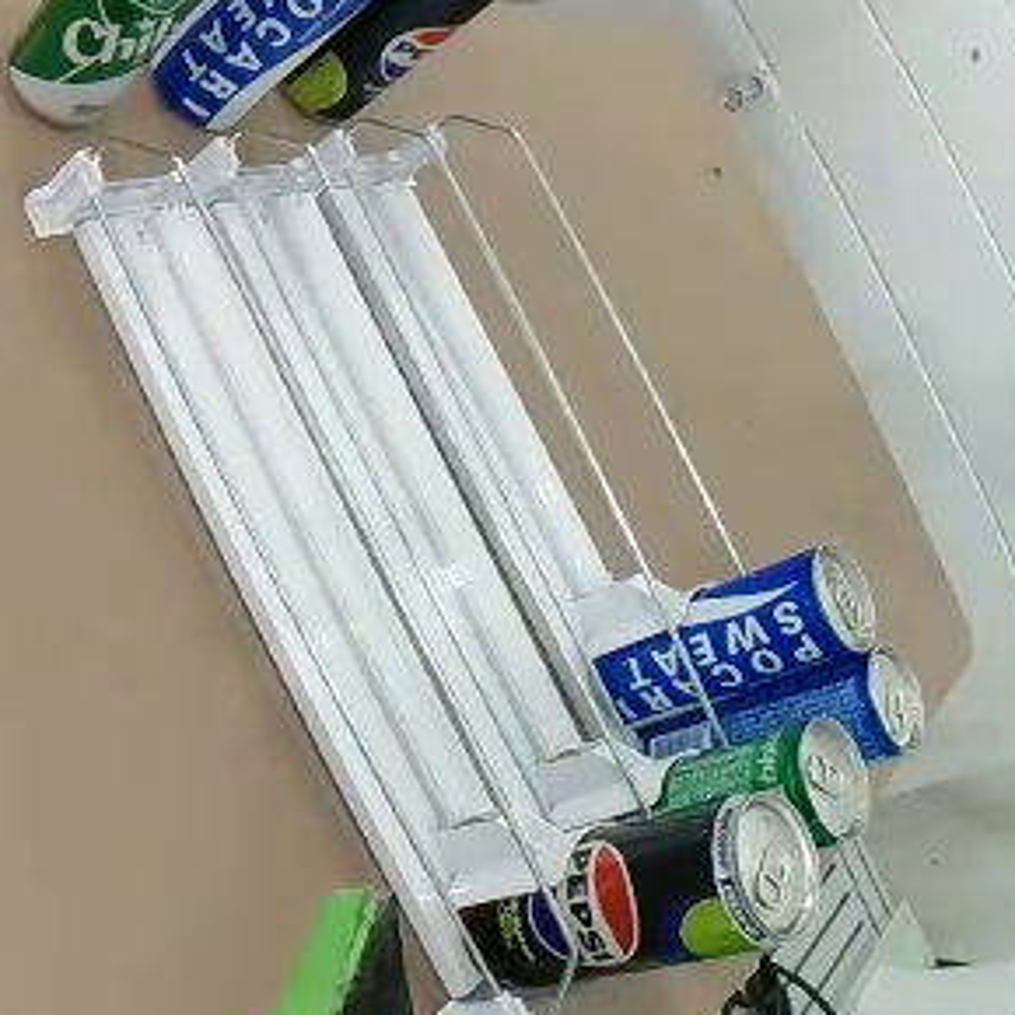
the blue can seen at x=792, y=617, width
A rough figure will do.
Roughly 5 cm
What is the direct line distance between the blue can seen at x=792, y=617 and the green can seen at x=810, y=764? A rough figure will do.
Roughly 8 cm
